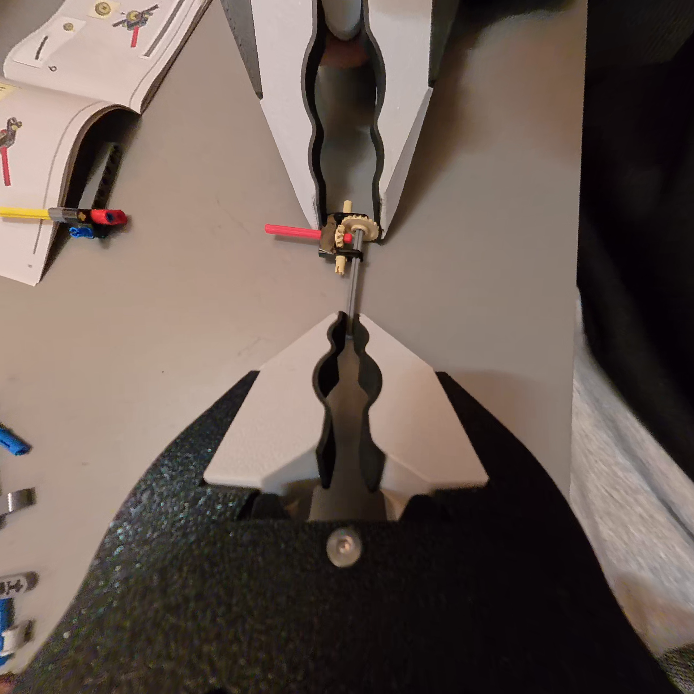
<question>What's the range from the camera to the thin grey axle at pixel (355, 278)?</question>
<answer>Its depth is about 15.3 cm.</answer>
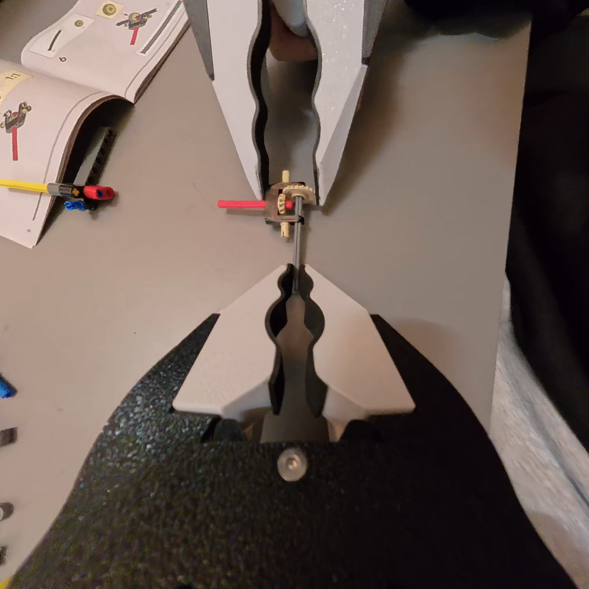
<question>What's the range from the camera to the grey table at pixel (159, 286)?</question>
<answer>Its depth is about 15.3 cm.</answer>
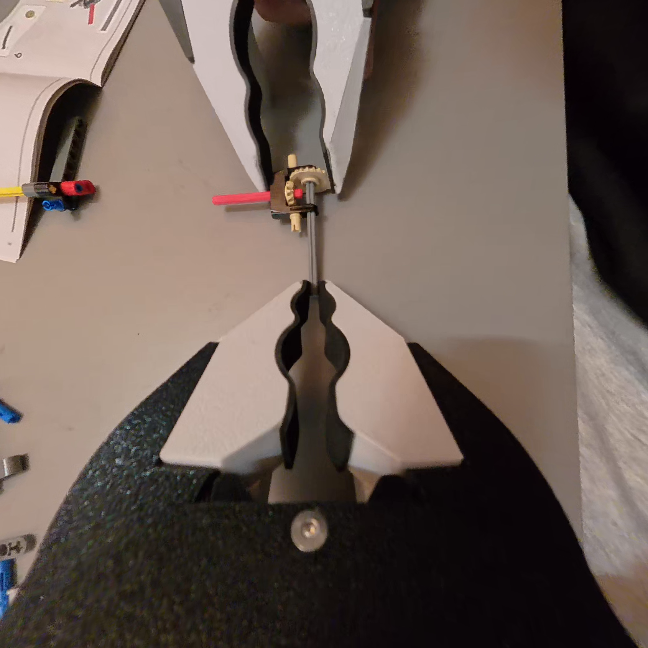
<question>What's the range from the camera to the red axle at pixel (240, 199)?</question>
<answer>Its depth is about 15.6 cm.</answer>
